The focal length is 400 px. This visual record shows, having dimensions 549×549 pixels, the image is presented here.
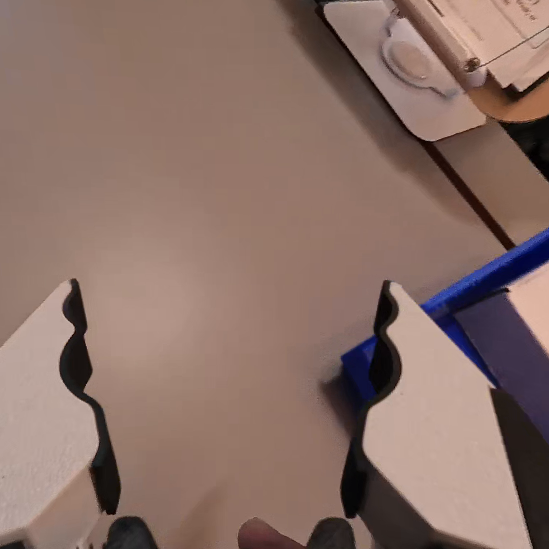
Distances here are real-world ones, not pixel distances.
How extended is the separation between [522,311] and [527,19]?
0.254 metres

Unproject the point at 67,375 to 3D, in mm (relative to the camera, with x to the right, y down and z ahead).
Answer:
(-47, 23, 82)

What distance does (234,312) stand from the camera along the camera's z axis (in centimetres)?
30.3

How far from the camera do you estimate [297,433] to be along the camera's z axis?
28.0cm

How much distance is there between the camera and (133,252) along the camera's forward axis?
288mm

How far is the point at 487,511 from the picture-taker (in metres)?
0.063

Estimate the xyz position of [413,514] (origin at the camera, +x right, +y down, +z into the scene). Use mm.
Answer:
(21, 38, 62)

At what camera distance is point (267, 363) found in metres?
0.295

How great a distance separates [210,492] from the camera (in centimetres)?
23.6

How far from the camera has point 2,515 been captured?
53mm

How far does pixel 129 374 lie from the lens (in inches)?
9.73

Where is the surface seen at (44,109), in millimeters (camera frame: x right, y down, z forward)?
(-185, -128, 310)

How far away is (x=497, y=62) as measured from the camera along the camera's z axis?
406mm
